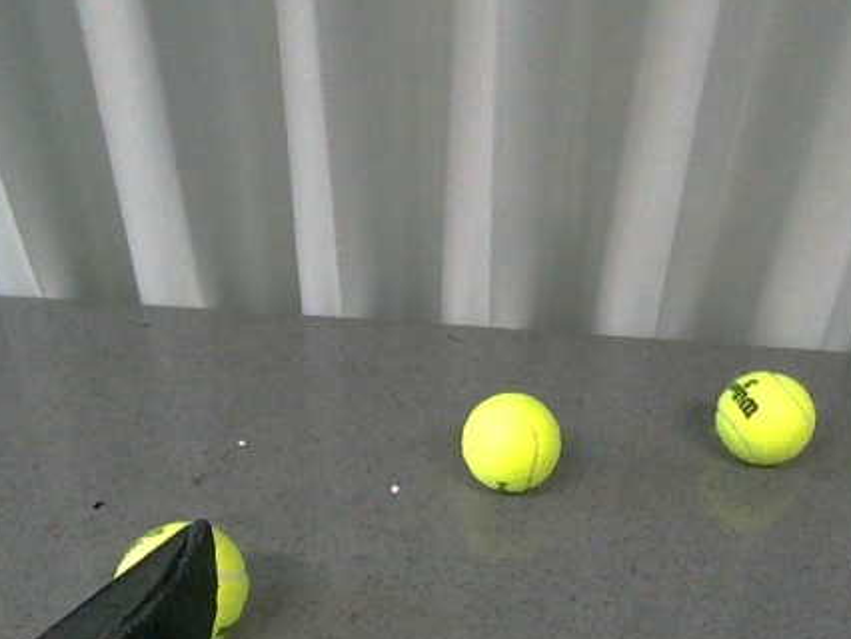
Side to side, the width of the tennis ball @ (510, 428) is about 66 mm.
